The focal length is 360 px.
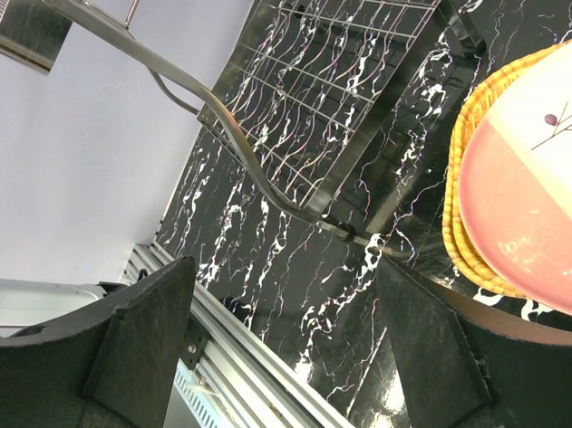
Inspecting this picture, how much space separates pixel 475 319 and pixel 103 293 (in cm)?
58.4

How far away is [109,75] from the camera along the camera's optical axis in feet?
2.42

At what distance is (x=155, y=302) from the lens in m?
0.10

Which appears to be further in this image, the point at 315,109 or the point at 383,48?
the point at 315,109

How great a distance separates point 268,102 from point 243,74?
140 millimetres

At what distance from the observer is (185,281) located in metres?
0.14

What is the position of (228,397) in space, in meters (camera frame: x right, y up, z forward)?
(-0.084, -0.269, 0.514)

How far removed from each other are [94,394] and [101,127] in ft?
2.63

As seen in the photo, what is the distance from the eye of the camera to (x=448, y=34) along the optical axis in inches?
16.84

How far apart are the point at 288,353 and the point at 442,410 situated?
400 mm

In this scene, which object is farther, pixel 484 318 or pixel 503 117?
pixel 503 117

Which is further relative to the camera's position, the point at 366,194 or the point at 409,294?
the point at 366,194

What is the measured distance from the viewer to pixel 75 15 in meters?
0.20

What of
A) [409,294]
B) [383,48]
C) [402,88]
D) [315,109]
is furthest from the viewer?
[315,109]

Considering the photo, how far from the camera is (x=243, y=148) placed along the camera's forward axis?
0.984 ft

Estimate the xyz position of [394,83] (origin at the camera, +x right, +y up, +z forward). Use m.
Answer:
(0.116, 0.139, 0.378)

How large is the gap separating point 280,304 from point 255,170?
0.24m

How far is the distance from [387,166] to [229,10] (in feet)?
2.16

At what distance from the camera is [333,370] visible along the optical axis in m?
0.41

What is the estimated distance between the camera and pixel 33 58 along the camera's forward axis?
21.7 cm

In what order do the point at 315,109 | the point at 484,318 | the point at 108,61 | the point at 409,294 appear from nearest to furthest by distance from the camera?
the point at 484,318 → the point at 409,294 → the point at 315,109 → the point at 108,61

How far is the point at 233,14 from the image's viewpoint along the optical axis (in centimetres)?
86.5

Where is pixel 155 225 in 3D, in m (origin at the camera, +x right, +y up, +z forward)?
(-0.313, -0.028, 0.852)
